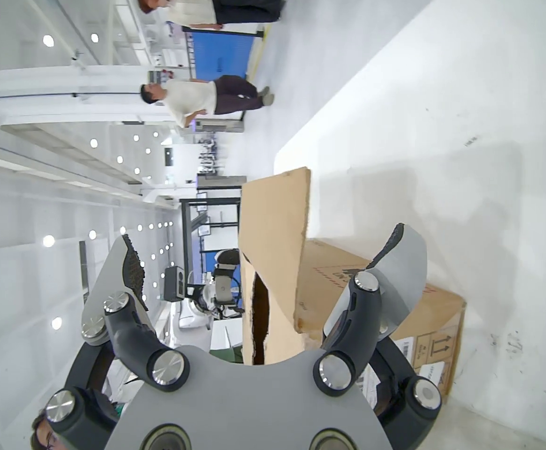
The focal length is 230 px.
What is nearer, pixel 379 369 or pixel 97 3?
pixel 379 369

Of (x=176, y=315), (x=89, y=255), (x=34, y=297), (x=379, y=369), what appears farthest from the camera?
(x=89, y=255)

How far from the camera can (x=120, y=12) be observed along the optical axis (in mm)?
3517

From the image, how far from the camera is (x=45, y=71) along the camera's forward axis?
261.3cm

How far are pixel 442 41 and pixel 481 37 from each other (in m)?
0.039

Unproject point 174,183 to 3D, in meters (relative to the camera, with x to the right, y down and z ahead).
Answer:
(-2.658, -1.094, 5.786)

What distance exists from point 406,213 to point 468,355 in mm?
144

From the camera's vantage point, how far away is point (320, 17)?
5.349ft

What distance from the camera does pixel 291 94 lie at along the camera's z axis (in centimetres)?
234.7

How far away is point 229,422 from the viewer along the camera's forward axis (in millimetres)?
49

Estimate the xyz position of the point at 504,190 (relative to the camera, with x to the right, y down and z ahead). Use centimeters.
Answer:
(17.3, -2.5, 16.1)

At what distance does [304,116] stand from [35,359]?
5.014 m

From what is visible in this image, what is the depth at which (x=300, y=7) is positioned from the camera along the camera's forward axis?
1.947m

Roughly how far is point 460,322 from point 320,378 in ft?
0.714

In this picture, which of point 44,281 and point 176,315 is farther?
point 44,281

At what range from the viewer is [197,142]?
5522 millimetres

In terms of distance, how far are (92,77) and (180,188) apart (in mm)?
3144

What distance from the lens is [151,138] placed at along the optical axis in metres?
5.515

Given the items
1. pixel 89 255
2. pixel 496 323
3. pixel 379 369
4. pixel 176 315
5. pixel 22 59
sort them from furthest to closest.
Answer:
pixel 89 255
pixel 22 59
pixel 176 315
pixel 496 323
pixel 379 369

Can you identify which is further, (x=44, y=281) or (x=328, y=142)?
(x=44, y=281)

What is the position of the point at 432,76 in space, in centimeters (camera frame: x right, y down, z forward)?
(15.3, -14.2, 20.3)

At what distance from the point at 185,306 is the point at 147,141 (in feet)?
20.603

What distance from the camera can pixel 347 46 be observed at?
1.360 meters
